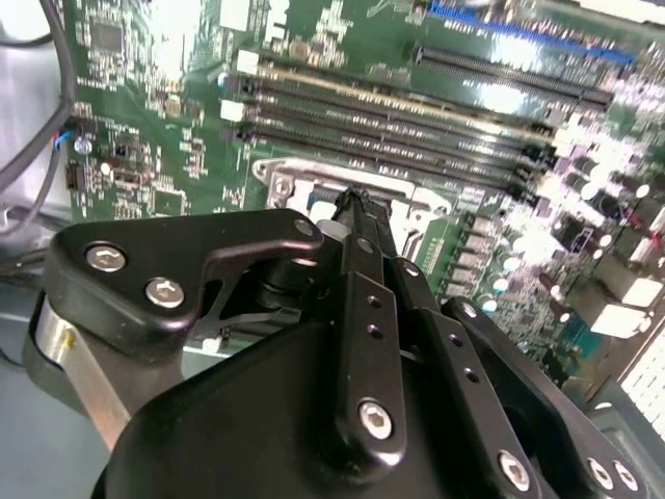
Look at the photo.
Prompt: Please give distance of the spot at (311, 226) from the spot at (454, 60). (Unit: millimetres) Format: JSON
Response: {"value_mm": 110}

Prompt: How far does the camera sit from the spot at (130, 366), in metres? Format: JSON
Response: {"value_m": 0.071}

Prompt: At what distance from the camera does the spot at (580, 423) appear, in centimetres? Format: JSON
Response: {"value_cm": 9.3}

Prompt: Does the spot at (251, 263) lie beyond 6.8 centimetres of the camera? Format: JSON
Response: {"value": true}

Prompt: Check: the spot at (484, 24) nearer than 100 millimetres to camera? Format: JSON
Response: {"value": false}

